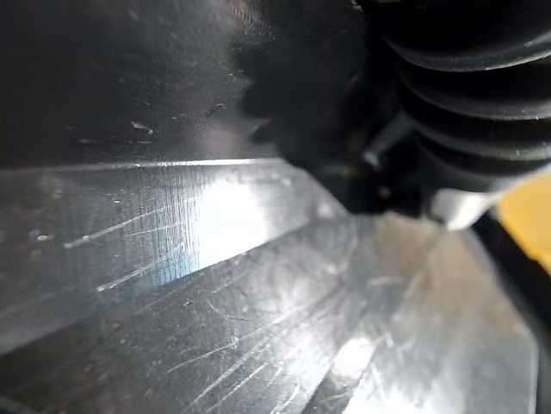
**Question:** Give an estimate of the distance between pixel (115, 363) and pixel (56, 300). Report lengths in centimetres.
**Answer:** It comes to 2.1 centimetres.

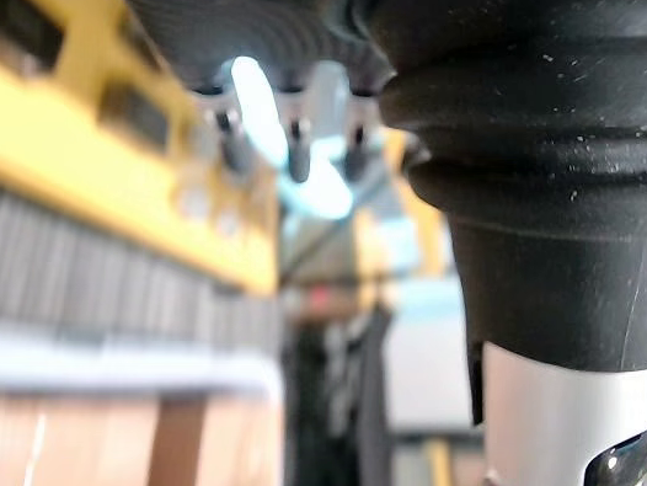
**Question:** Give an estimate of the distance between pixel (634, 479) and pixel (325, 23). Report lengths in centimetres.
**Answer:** It comes to 12.1 centimetres.

